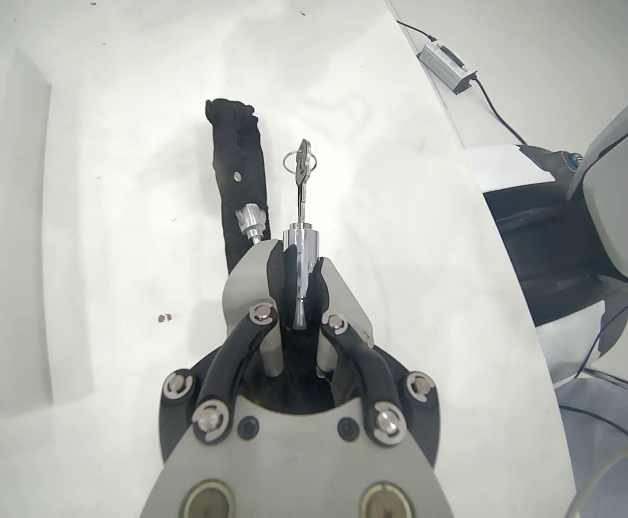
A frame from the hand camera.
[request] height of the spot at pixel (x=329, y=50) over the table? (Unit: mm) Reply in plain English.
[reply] It's 0 millimetres up.
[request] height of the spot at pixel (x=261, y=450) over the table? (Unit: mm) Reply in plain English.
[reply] Its height is 113 millimetres.
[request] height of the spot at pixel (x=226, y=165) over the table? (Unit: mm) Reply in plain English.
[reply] Its height is 26 millimetres.
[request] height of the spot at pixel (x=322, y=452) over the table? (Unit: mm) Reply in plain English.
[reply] Its height is 114 millimetres.
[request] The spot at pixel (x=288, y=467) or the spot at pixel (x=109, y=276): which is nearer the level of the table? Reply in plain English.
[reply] The spot at pixel (x=109, y=276) is lower.
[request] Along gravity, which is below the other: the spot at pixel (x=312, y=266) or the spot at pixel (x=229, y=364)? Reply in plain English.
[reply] The spot at pixel (x=312, y=266) is lower.
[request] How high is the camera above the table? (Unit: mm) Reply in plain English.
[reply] It's 176 millimetres up.
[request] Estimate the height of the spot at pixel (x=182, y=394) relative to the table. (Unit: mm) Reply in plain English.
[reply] Its height is 101 millimetres.
